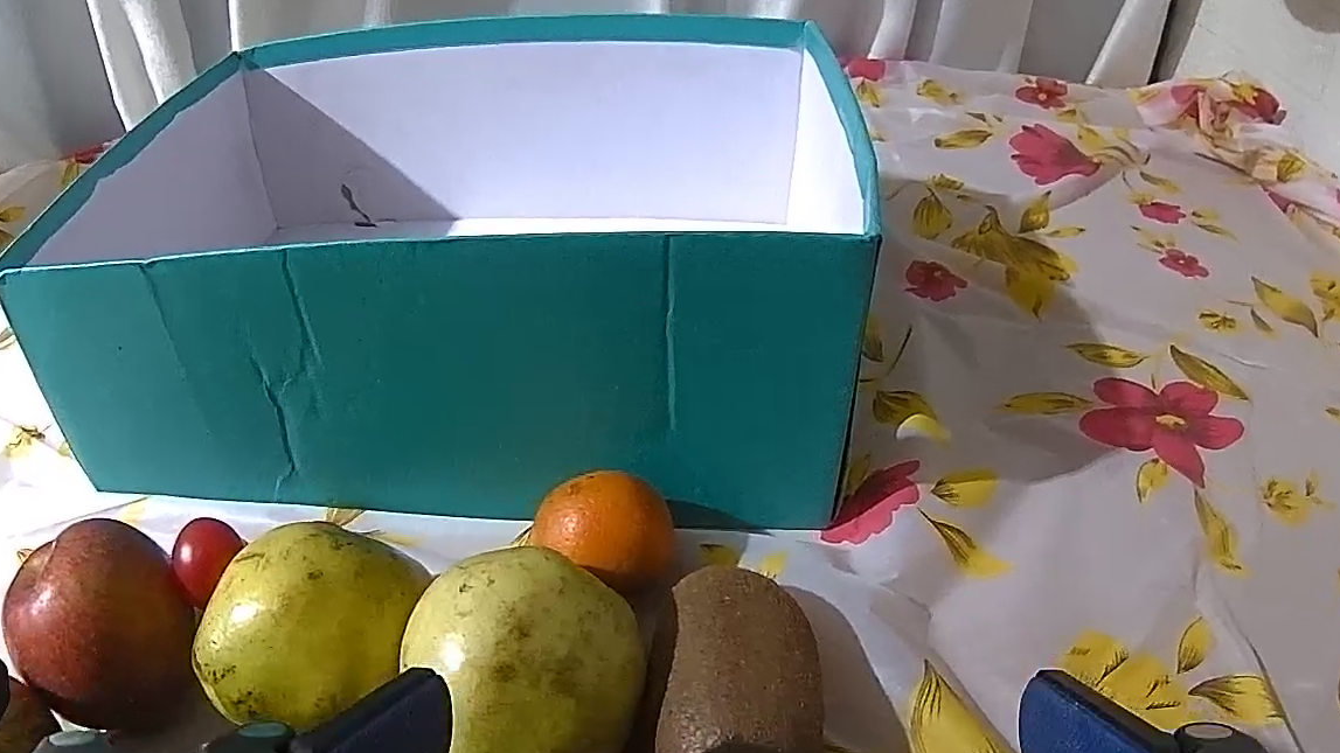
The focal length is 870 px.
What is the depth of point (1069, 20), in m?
0.597
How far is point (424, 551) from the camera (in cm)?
26.7
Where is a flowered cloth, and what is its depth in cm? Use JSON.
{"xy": [1189, 408], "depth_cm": 34.4}
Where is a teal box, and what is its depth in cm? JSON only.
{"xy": [488, 372], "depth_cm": 23.4}
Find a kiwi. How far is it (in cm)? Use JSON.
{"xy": [740, 694], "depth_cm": 20.3}
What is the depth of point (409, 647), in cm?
19.2
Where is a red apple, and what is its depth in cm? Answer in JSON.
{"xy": [97, 623], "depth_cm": 18.7}
